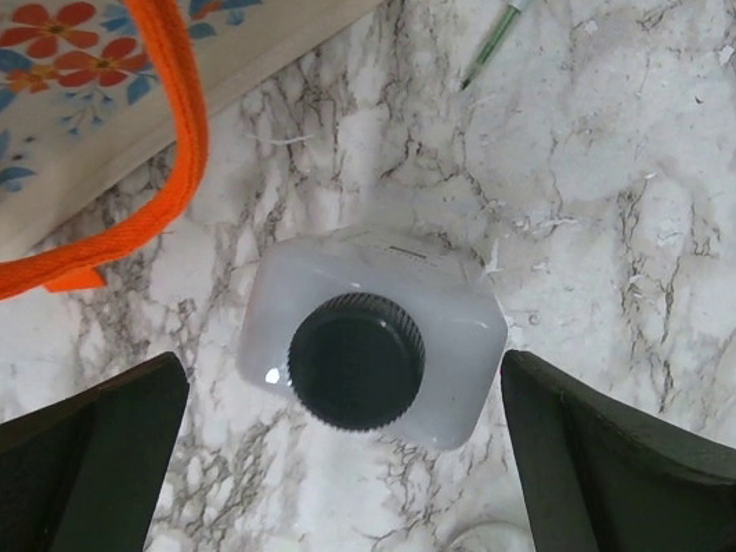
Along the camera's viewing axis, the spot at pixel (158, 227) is 22.7 cm out.
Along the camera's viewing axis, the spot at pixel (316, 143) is 31.2 cm out.
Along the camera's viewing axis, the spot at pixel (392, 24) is 29.7 cm out.
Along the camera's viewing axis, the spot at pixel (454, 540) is 32.9 cm out.
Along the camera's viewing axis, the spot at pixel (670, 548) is 6.8 cm out.
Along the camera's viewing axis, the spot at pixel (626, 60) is 28.2 cm out.
